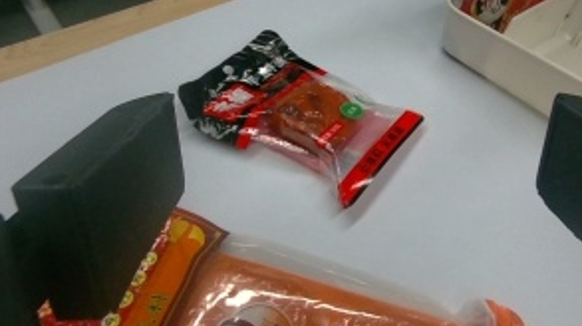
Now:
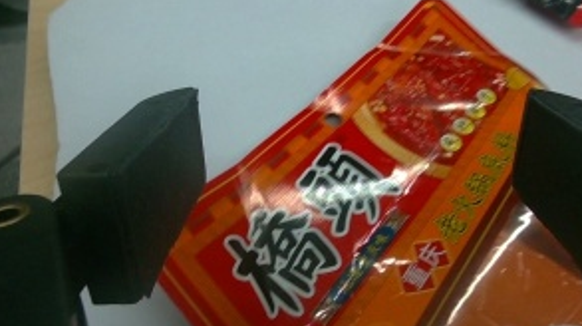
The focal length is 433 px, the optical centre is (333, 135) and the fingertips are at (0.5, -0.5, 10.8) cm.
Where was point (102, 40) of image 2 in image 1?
out of view
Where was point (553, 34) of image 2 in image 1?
[230, 158]
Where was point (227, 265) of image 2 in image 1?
out of view
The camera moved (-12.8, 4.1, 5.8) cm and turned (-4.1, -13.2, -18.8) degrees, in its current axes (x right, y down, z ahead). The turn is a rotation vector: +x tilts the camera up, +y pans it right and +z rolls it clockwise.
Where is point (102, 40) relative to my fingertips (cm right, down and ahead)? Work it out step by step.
In image 1: out of view, so can't triangulate
Depth ~ 20.2 cm
Right of the camera = (x - centre x) * depth / focal length = (102 - 333) * 20.2 / 433 = -10.8 cm
Down from the camera = (y - centre y) * depth / focal length = (40 - 135) * 20.2 / 433 = -4.4 cm
Offset = (right, down, depth) - fingertips = (-10.8, -4.4, 20.2) - (0.5, -0.5, 10.8) = (-11.3, -3.9, 9.4) cm
Between the fingers? no
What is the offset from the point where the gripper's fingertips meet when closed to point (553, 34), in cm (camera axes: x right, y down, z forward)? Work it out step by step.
In image 1: (230, 158)
Lens distortion: small
Corrected for the turn = (230, 158) rotated by (4.1, 13.2, 18.8) degrees = (333, 110)
Parallax in x = 333 - 553 = -220 px
Pixels from centre = 333 - 333 = 0 px
Depth = (focal length * move right - pixels from centre * move ahead) / parallax = (433 * (-12.8) - 0 * 5.8) / (-220) = (-5542.4 - 0) / (-220) = -5542.4 / (-220) = 25.2 cm
Right of the camera = (x - centre x) * depth / focal length = (553 - 333) * 25.2 / 433 = 12.8 cm
Down from the camera = (y - centre y) * depth / focal length = (34 - 135) * 25.2 / 433 = -5.9 cm
Offset = (right, down, depth) - fingertips = (12.8, -5.9, 25.2) - (0.5, -0.5, 10.8) = (12.3, -5.4, 14.4) cm
Between the fingers? no
